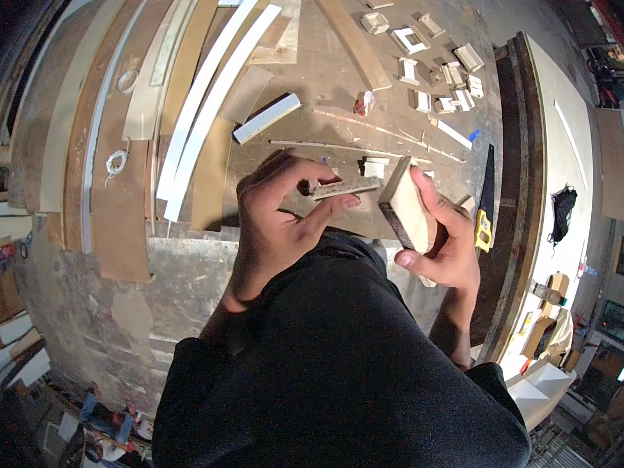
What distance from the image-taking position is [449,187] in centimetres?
66.9

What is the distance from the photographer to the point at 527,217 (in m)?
0.89

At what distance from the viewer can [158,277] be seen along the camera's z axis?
3.916 feet

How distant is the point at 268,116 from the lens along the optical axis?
1.878 ft

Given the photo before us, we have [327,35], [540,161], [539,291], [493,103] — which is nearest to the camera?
[327,35]

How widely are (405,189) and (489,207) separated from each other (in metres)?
0.75

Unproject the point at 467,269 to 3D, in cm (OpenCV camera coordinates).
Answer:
(17.6, 4.1, 23.1)

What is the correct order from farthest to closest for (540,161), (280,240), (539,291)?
(539,291)
(540,161)
(280,240)

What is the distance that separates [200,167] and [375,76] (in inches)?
21.90

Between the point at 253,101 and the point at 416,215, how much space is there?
54.1 centimetres

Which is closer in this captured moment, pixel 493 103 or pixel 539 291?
pixel 493 103

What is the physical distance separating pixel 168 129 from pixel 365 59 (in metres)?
0.59

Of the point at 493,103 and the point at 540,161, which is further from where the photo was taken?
the point at 540,161

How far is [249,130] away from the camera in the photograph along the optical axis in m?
0.58

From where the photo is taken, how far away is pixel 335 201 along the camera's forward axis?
0.21 m

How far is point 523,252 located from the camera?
90.4cm

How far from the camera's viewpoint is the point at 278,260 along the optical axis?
0.22 metres

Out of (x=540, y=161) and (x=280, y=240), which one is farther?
(x=540, y=161)

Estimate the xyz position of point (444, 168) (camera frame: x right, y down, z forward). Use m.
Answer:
(0.414, -0.208, 0.660)

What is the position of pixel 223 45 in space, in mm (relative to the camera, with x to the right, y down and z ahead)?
(-256, -519, 484)

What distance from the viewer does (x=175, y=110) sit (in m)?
0.51

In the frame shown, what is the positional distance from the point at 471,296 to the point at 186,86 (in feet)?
2.54

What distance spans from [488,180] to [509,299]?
761 millimetres
